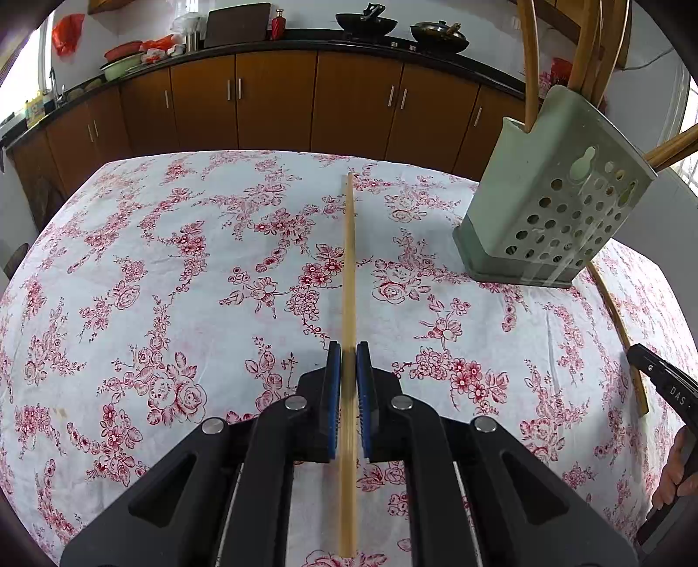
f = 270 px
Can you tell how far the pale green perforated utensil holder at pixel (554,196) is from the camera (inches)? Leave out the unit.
4.6
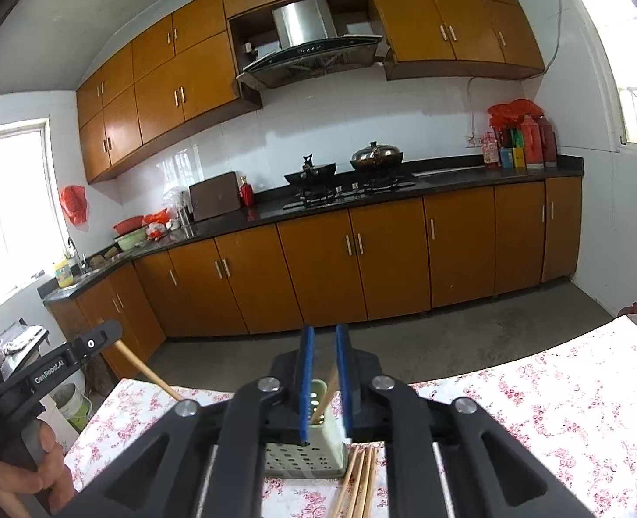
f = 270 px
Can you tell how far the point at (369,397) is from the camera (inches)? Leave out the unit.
3.0
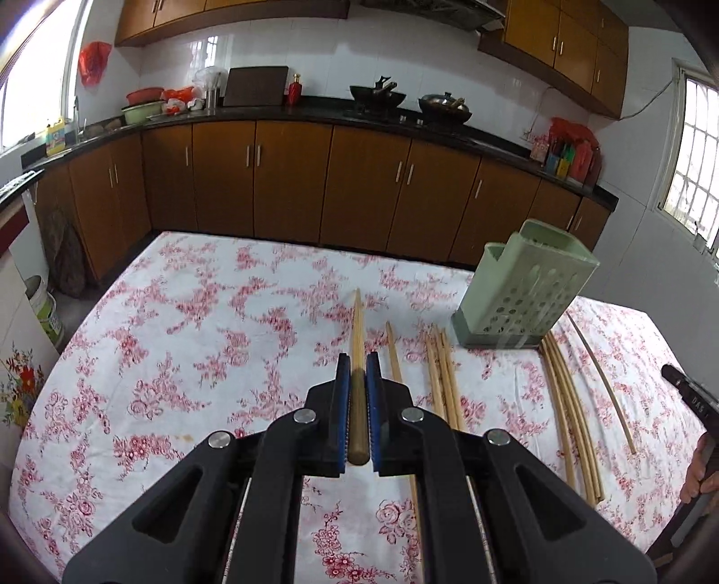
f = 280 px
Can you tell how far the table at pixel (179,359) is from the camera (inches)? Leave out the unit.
8.4
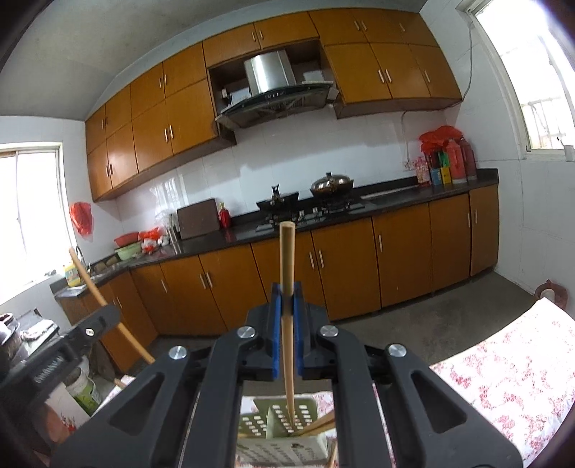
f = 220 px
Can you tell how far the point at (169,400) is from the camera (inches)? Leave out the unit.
1.7
